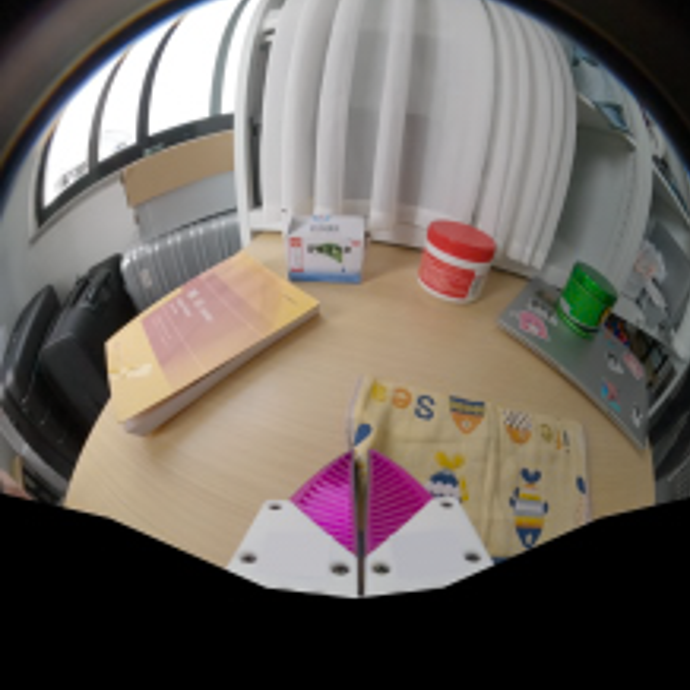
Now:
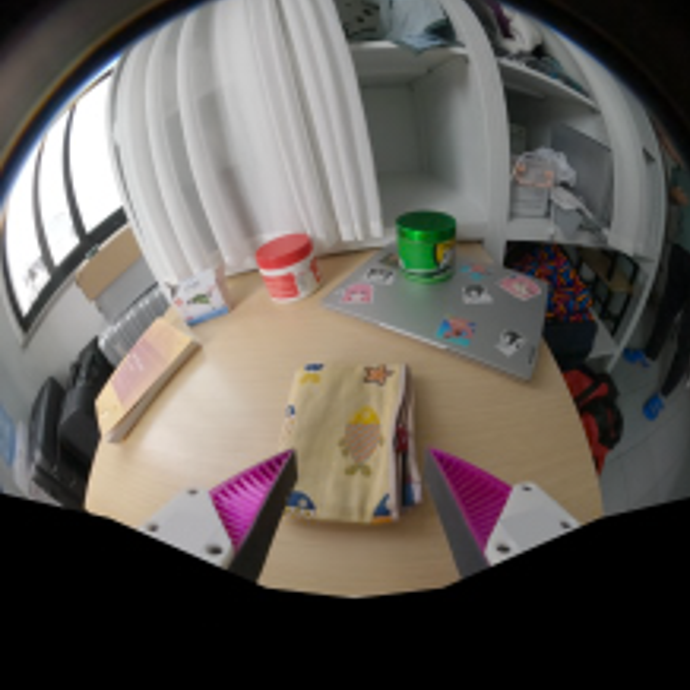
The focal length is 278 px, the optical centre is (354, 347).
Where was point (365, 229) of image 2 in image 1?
[532, 255]
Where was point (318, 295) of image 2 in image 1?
[479, 307]
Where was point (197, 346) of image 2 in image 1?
[317, 315]
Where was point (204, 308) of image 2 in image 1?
[329, 264]
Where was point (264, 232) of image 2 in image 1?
[423, 206]
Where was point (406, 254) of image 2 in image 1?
[574, 302]
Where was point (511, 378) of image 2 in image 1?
[632, 445]
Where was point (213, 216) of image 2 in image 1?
[382, 158]
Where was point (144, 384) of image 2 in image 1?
[216, 347]
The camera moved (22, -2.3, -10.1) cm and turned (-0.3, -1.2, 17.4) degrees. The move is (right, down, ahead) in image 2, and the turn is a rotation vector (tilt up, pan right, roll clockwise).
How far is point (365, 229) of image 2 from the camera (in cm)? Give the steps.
In image 1: (532, 255)
Lens distortion: too large to triangulate
Estimated depth ≈ 45.9 cm
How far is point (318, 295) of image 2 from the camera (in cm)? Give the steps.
In image 1: (479, 307)
Lens distortion: too large to triangulate
Estimated depth ≈ 45.9 cm
